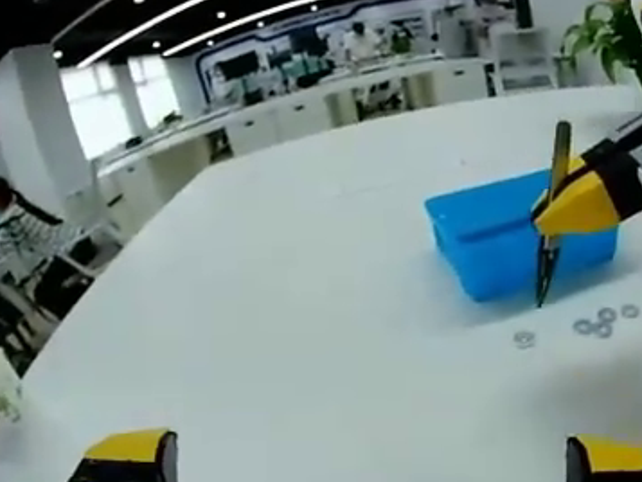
Question: In terms of depth, which comes first from the camera: the tweezers or the spot at pixel <180, 297>? Answer in JSON.
Answer: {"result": "tweezers"}

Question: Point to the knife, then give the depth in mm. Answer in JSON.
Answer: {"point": null, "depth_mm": null}

Question: Could you estimate how far the spot at pixel <303, 202> is from the camera? I need it in mm. No need to be exact. Answer in JSON.
Answer: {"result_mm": 623}

Question: For the spot at pixel <630, 362> and the spot at pixel <126, 385>, which is farther from the camera? Answer in JSON.
Answer: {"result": "spot at pixel <126, 385>"}

